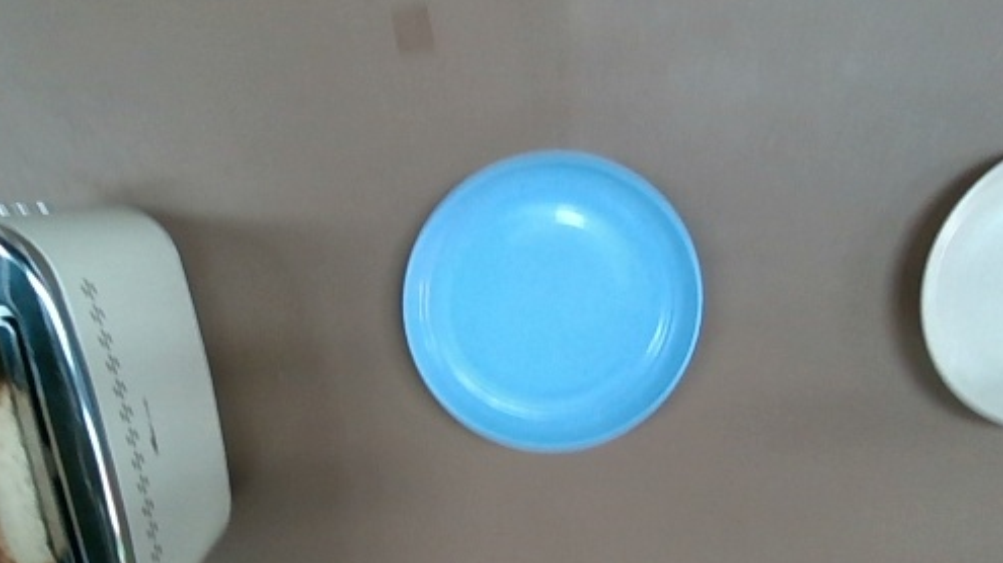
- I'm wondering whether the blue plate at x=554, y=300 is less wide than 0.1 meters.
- No
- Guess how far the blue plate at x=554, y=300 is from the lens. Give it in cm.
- Roughly 53.9 centimeters from the viewpoint.
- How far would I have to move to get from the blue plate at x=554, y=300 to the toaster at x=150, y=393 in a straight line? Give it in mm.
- The distance is about 263 millimeters.
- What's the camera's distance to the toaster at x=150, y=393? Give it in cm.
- It's about 44.1 centimeters away.
